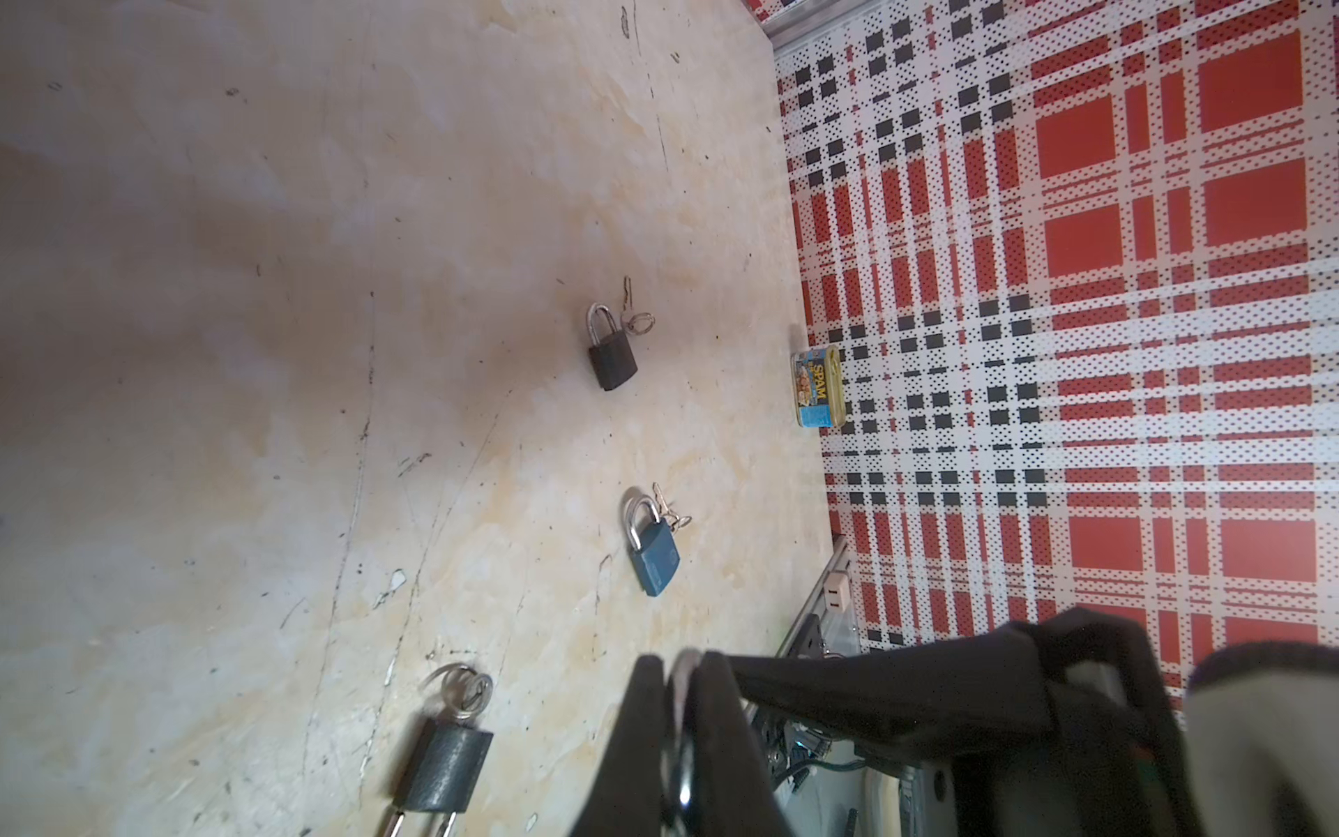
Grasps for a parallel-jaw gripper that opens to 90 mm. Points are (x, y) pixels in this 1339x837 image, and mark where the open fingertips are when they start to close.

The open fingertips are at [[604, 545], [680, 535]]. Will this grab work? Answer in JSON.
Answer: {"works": true}

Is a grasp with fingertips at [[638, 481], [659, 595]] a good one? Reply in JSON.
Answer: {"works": true}

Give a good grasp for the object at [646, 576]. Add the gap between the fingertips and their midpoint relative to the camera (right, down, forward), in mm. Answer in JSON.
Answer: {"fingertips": [[619, 578], [670, 513]], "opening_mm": 69, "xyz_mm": [-23, 84, 329]}

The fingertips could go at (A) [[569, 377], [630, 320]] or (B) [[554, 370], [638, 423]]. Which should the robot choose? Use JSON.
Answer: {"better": "A", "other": "slips"}

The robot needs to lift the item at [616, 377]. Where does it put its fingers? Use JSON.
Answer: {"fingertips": [[577, 405], [628, 312]]}

